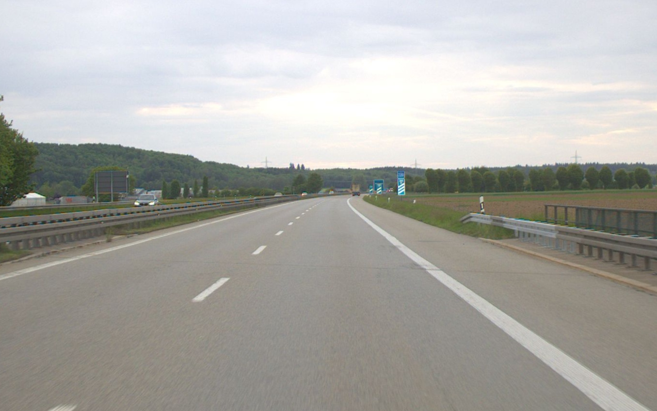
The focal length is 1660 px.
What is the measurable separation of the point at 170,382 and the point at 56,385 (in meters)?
0.91

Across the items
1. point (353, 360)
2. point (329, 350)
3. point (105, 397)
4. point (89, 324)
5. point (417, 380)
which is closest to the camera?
point (105, 397)

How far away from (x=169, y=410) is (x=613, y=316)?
10308mm

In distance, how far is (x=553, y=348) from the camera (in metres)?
16.7

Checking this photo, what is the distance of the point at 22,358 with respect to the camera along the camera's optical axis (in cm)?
1526

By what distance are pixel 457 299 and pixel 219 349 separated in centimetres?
829

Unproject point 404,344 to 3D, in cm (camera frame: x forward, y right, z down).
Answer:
(1688, 77, 141)

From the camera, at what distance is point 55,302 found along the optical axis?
23.1 meters

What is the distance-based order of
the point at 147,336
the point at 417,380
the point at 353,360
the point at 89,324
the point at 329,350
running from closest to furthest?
1. the point at 417,380
2. the point at 353,360
3. the point at 329,350
4. the point at 147,336
5. the point at 89,324

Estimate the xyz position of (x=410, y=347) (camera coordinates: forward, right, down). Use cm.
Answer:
(1657, 82, 141)

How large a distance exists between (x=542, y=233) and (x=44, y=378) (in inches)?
1431

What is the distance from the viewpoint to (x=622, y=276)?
29622 mm

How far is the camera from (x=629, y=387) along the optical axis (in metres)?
13.3

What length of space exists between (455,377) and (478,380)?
0.27 metres

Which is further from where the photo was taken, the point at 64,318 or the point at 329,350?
the point at 64,318

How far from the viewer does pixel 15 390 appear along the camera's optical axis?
12.8 meters

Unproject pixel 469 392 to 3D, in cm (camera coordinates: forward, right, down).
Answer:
(1279, 109, 143)

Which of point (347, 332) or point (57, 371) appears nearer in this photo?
point (57, 371)

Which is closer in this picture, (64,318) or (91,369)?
(91,369)

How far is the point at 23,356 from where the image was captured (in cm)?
1548

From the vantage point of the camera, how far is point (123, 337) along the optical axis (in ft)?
57.6

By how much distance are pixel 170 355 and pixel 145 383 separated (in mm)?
2285

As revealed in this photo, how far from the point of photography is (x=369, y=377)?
45.6ft
